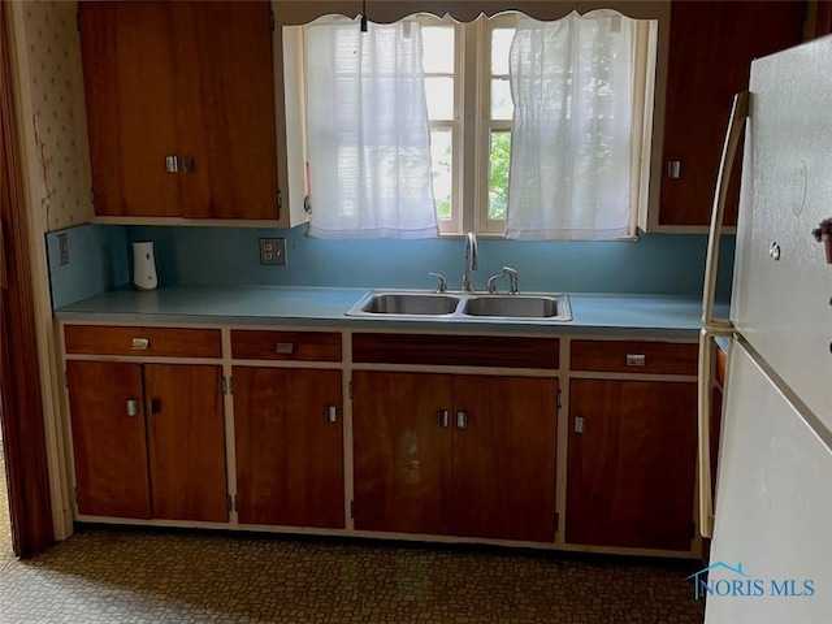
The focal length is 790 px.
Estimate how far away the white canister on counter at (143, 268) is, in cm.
321.9
